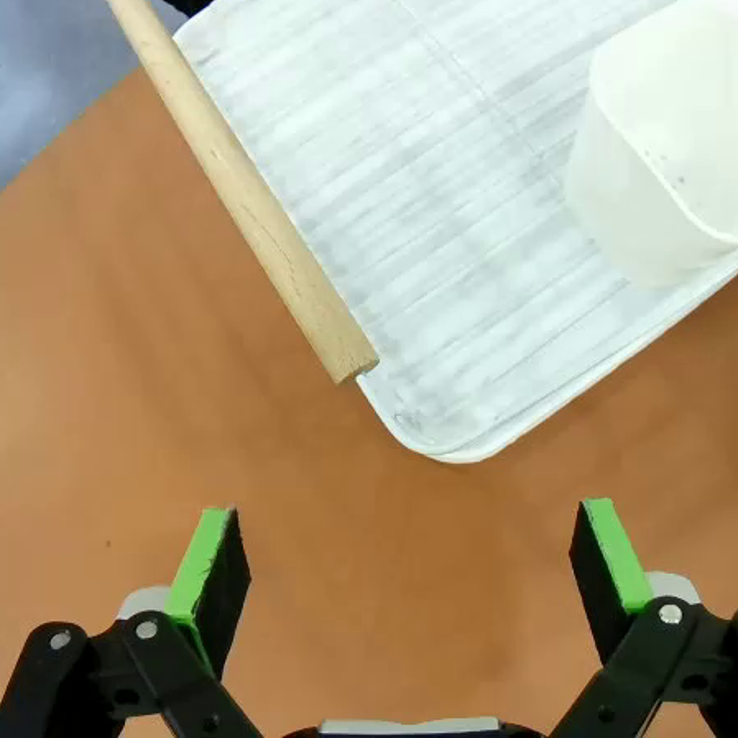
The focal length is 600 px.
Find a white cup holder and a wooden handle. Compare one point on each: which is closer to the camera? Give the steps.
White cup holder: pixel (705, 129), depth ≈ 14.0 cm
Wooden handle: pixel (237, 179), depth ≈ 17.0 cm
Comparison: 14.0 < 17.0
Answer: white cup holder
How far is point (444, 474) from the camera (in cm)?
29.0
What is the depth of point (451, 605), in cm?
28.2
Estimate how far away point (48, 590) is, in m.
0.313
